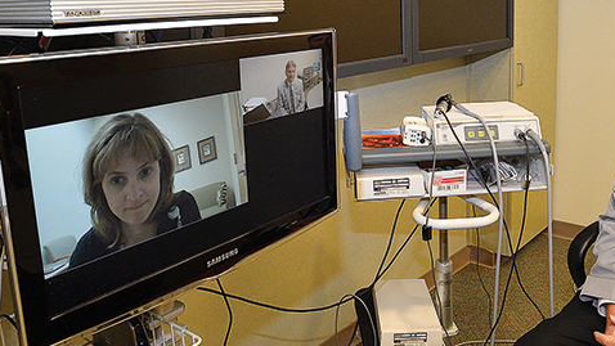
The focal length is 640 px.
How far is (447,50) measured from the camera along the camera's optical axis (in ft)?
8.16

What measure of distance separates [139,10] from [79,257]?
0.41m

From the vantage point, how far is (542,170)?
1691 millimetres

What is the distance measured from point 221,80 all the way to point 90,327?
19.2 inches

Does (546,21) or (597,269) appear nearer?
(597,269)

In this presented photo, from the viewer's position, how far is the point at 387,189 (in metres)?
1.68

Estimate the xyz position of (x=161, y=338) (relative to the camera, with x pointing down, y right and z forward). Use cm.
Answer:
(31, -27, 126)

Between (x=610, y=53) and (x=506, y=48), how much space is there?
2.40 feet

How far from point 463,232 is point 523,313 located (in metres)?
0.63

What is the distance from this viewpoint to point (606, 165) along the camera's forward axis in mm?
3360

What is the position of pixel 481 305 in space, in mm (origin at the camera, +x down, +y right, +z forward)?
(618, 811, 2908)

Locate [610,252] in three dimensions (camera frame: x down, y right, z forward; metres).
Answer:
(0.23, 0.88, 1.76)

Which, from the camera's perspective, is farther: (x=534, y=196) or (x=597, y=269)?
(x=534, y=196)

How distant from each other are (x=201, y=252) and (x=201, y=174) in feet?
0.51

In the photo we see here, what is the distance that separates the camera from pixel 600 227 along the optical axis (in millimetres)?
1863

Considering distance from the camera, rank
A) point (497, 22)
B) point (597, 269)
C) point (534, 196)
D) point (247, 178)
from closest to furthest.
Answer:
1. point (247, 178)
2. point (597, 269)
3. point (497, 22)
4. point (534, 196)

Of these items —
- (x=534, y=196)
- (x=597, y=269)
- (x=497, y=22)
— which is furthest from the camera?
(x=534, y=196)

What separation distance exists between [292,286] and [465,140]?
3.10 feet

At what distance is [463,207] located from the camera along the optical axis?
3.12 m

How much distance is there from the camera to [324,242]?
8.03 ft

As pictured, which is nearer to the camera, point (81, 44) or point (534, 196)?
point (81, 44)

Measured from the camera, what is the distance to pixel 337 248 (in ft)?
8.29

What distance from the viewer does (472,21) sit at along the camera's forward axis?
261cm
